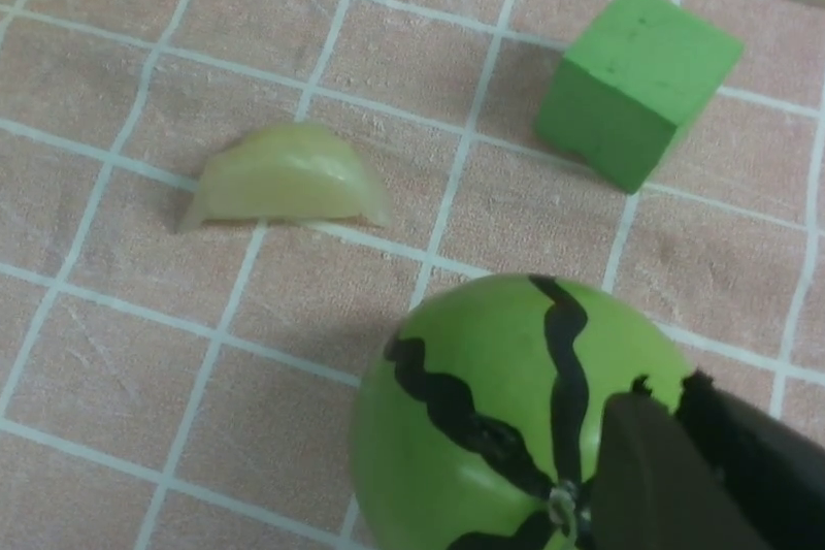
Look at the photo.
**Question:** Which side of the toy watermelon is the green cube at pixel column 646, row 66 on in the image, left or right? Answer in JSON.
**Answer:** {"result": "right"}

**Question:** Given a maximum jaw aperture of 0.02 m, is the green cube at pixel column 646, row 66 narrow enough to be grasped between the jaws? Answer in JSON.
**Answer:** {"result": false}

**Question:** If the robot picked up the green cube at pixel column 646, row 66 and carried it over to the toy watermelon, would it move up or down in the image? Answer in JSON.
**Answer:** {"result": "down"}

